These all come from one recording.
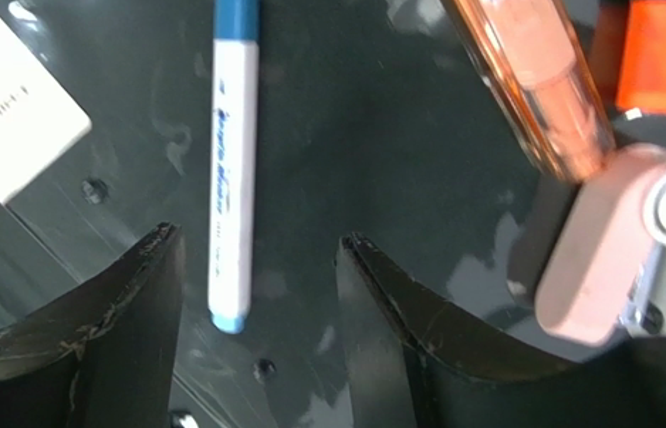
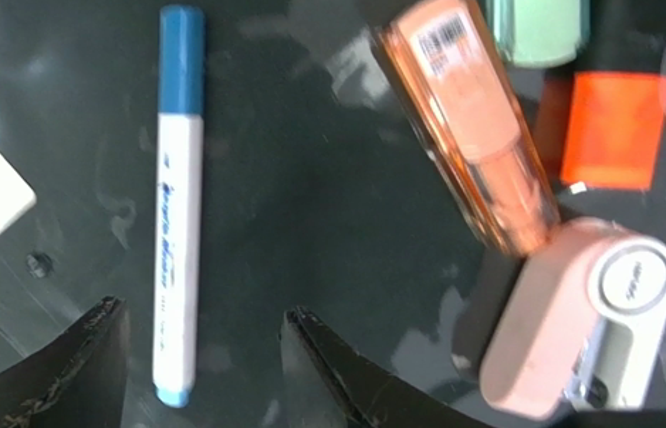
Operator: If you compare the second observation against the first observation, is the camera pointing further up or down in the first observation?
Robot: down
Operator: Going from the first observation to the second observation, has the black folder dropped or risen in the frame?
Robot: dropped
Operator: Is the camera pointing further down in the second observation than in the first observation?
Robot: no
